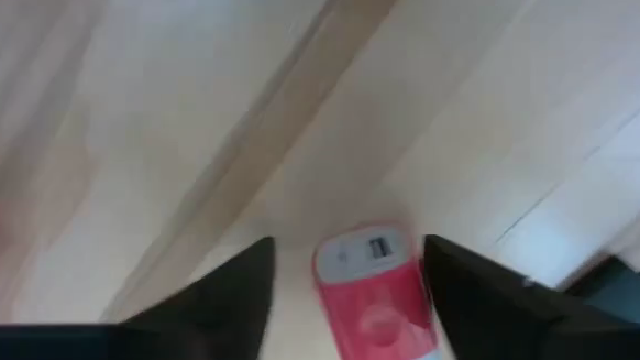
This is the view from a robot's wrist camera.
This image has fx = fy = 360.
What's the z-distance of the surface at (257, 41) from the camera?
About 3.9 in.
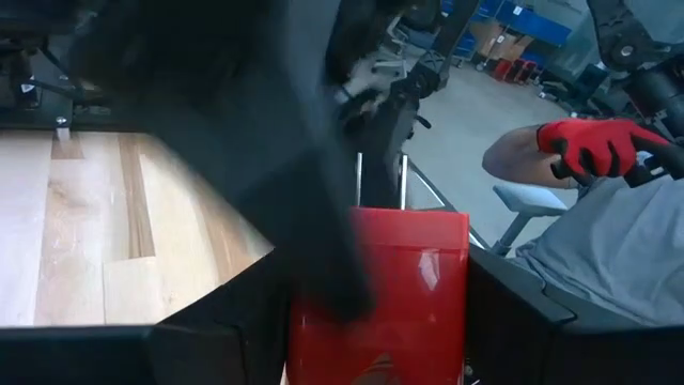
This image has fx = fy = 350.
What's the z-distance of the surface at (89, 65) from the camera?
About 2.8 in.
